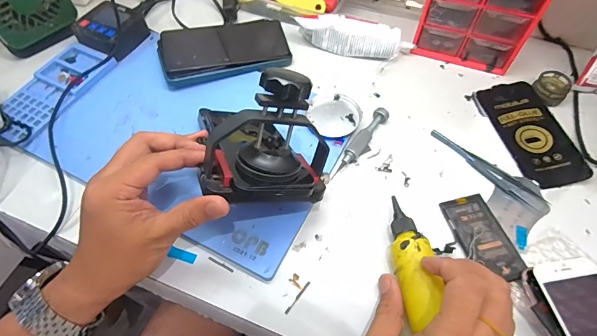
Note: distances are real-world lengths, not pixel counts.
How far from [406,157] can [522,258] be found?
0.472 ft

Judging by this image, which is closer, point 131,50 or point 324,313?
point 324,313

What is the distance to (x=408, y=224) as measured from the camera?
0.326 metres

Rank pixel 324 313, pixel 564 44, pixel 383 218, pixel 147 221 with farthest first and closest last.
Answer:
1. pixel 564 44
2. pixel 383 218
3. pixel 324 313
4. pixel 147 221

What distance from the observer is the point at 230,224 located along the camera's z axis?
34.5 centimetres

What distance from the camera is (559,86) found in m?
0.434

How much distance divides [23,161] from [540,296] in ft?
1.715

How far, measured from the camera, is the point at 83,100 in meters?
0.428

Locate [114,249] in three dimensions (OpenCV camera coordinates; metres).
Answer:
(-0.139, 0.062, 0.272)

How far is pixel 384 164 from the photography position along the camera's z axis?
39.1 centimetres

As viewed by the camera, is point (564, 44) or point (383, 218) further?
point (564, 44)

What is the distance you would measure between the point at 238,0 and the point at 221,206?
365 mm

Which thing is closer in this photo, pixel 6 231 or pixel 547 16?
pixel 6 231

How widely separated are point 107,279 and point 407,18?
509 mm

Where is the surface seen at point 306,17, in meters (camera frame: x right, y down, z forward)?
(0.010, -0.191, 0.458)

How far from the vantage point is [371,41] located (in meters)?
0.458

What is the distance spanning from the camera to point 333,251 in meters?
0.341

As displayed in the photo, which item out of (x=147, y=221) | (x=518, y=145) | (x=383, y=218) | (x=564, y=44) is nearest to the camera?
(x=147, y=221)

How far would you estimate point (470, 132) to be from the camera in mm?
416

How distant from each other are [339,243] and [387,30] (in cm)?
28.0

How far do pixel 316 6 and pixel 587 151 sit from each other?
36.9 cm

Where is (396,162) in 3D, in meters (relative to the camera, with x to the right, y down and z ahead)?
(0.107, -0.006, 0.391)

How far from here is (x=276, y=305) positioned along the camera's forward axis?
12.32 inches
